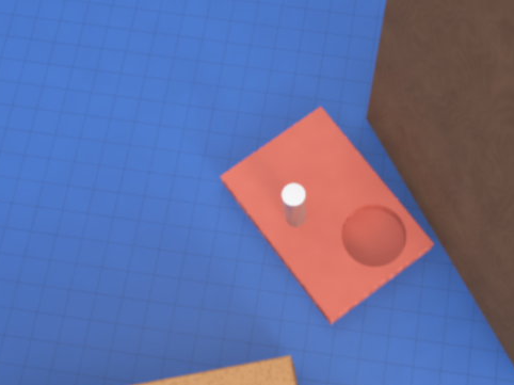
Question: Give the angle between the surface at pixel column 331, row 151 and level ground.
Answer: 0 degrees

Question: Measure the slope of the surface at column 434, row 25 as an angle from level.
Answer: 90 degrees

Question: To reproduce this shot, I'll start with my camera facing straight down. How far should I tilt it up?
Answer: 19 degrees

